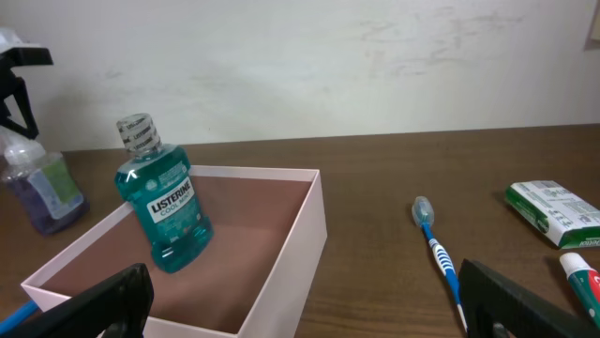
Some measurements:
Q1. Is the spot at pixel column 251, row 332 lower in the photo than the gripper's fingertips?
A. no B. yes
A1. B

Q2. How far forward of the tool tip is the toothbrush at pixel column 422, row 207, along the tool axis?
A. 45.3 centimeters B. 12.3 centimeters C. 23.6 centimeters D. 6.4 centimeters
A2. C

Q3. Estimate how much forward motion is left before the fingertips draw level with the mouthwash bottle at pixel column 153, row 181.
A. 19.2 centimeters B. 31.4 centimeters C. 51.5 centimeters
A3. A

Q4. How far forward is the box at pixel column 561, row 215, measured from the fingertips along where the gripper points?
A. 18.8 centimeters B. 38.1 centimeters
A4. A

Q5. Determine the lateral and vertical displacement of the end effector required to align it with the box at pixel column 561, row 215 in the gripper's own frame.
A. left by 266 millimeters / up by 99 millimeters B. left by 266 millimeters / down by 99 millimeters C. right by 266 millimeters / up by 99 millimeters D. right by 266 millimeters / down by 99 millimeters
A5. D

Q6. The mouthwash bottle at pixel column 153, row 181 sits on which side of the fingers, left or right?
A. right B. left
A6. B

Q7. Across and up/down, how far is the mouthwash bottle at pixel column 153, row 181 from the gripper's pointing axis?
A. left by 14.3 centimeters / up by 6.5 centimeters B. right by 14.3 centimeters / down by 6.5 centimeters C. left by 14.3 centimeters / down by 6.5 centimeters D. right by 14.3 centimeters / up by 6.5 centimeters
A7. C

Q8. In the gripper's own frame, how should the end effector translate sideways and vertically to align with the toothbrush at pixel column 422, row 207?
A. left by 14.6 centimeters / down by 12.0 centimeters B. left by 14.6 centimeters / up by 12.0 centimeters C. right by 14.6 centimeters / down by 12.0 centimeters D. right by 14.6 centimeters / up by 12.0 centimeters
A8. C

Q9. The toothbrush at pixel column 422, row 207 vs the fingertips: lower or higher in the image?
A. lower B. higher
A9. B

